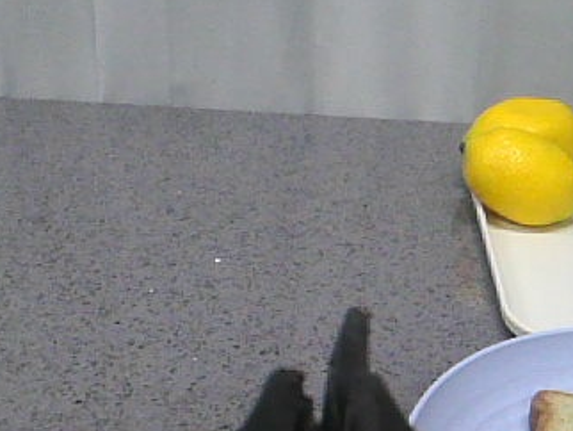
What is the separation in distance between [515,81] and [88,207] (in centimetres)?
37.6

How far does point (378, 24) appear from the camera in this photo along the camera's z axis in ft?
2.376

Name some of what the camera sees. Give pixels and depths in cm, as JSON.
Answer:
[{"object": "blue plate", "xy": [493, 419], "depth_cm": 36.3}]

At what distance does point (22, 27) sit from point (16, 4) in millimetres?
19

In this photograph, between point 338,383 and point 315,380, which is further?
point 315,380

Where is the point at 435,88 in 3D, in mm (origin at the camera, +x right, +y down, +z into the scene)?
(128, -109, 746)

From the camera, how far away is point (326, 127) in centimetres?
73.8

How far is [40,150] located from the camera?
2.203ft

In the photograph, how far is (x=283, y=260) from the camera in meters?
0.517

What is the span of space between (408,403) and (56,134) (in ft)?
1.371

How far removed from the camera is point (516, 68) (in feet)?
2.404

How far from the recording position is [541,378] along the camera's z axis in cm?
38.3

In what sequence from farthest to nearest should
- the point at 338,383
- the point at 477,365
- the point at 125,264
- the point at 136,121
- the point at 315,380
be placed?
the point at 136,121 > the point at 125,264 > the point at 315,380 > the point at 477,365 > the point at 338,383

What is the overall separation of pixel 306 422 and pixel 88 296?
1.252ft

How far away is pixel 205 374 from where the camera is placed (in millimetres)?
412

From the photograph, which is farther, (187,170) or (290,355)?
(187,170)

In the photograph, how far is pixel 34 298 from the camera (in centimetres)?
47.4

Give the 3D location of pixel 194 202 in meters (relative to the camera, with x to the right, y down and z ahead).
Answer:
(-0.062, -0.009, 0.593)
